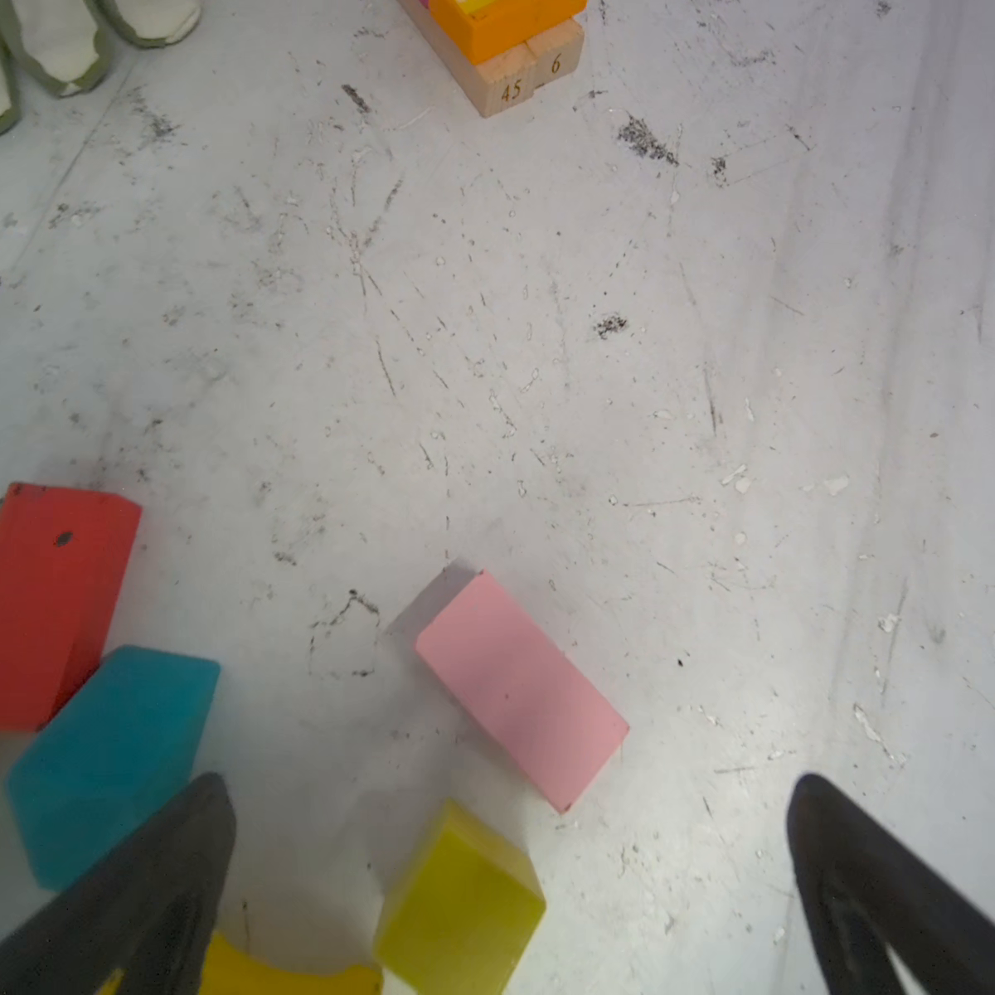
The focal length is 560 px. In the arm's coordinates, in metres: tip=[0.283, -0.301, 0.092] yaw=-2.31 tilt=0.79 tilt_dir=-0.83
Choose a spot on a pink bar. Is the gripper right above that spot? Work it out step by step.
Pink bar: at (523, 689)
Going straight down, the gripper lands at: (489, 762)
Offset right in the picture: about 0.009 m
Offset up in the picture: about 0.019 m
Picture right, in the arm's axes = (cos(yaw), sin(yaw)) = (cos(-2.31), sin(-2.31)) = (-0.674, -0.739)
Picture up, in the arm's axes = (-sin(yaw), cos(yaw)) = (0.739, -0.674)
Move = offset right * picture right + offset up * picture up = 0.009 * (-0.674, -0.739) + 0.019 * (0.739, -0.674) = (0.008, -0.019) m
New position = tip + move = (0.283, -0.301) + (0.008, -0.019) = (0.291, -0.320) m
Distance to move = sqrt(0.008^2 + (-0.019)^2) = 0.021 m
Lined up (within 0.02 m)? 0.021 >= 0.02, so no
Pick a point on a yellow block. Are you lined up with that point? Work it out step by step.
Yellow block: at (463, 897)
Going straight down, the gripper lands at: (489, 762)
Offset right in the picture: about -0.007 m
Offset up in the picture: about -0.024 m
Picture right, in the arm's axes = (cos(yaw), sin(yaw)) = (cos(-2.31), sin(-2.31)) = (-0.674, -0.739)
Picture up, in the arm's axes = (-sin(yaw), cos(yaw)) = (0.739, -0.674)
Move = offset right * picture right + offset up * picture up = -0.007 * (-0.674, -0.739) + (-0.024) * (0.739, -0.674) = (-0.013, 0.021) m
New position = tip + move = (0.283, -0.301) + (-0.013, 0.021) = (0.270, -0.280) m
Distance to move = sqrt((-0.013)^2 + 0.021^2) = 0.025 m
Lined up (within 0.02 m)? 0.025 >= 0.02, so no
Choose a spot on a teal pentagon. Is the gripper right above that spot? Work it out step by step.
Teal pentagon: at (114, 759)
Going straight down, the gripper lands at: (489, 762)
Offset right in the picture: about -0.090 m
Offset up in the picture: about 0.006 m
Picture right, in the arm's axes = (cos(yaw), sin(yaw)) = (cos(-2.31), sin(-2.31)) = (-0.674, -0.739)
Picture up, in the arm's axes = (-sin(yaw), cos(yaw)) = (0.739, -0.674)
Move = offset right * picture right + offset up * picture up = -0.090 * (-0.674, -0.739) + 0.006 * (0.739, -0.674) = (0.065, 0.062) m
New position = tip + move = (0.283, -0.301) + (0.065, 0.062) = (0.348, -0.239) m
Distance to move = sqrt(0.065^2 + 0.062^2) = 0.090 m
Lined up (within 0.02 m)? 0.090 >= 0.02, so no
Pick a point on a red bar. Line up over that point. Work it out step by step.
Red bar: at (35, 602)
Going straight down, the gripper lands at: (489, 762)
Offset right in the picture: about -0.121 m
Offset up in the picture: about 0.041 m
Picture right, in the arm's axes = (cos(yaw), sin(yaw)) = (cos(-2.31), sin(-2.31)) = (-0.674, -0.739)
Picture up, in the arm's axes = (-sin(yaw), cos(yaw)) = (0.739, -0.674)
Move = offset right * picture right + offset up * picture up = -0.121 * (-0.674, -0.739) + 0.041 * (0.739, -0.674) = (0.112, 0.062) m
New position = tip + move = (0.283, -0.301) + (0.112, 0.062) = (0.395, -0.239) m
Distance to move = sqrt(0.112^2 + 0.062^2) = 0.128 m
Lined up to begin with (within 0.02 m)? 0.128 >= 0.02, so no
